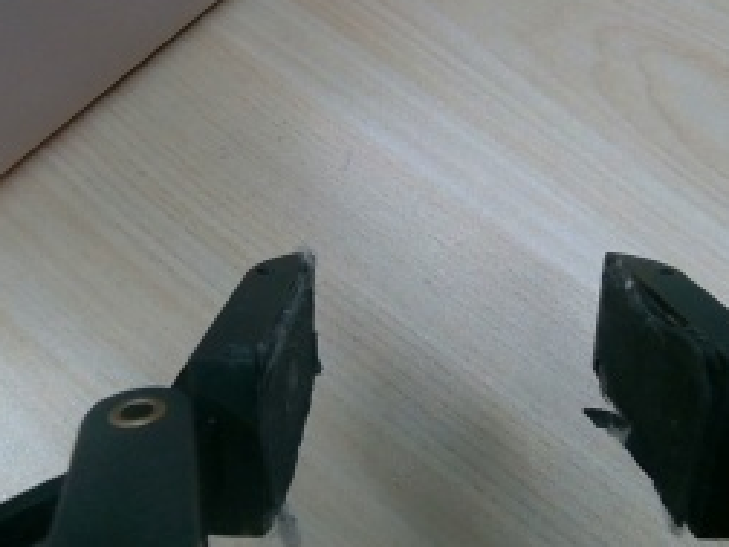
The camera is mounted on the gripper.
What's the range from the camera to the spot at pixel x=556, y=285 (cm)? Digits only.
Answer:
13.8
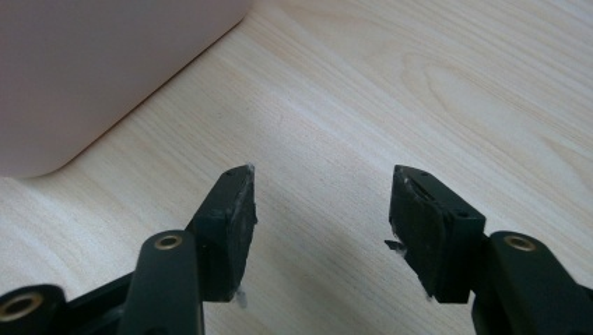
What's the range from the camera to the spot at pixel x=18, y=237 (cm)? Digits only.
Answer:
11.8
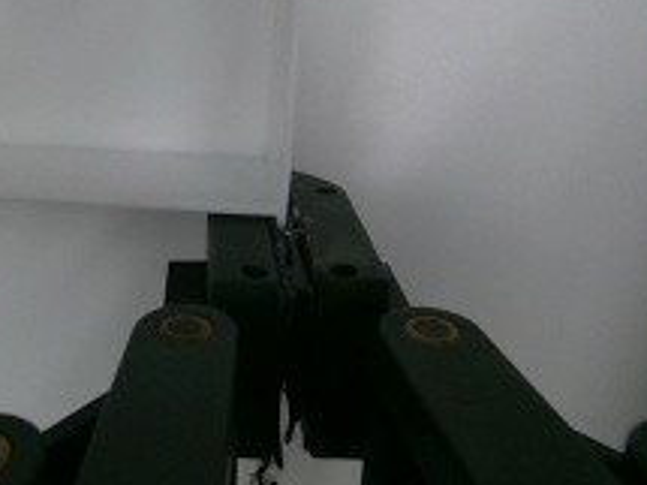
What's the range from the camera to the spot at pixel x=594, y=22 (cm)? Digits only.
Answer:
10.5
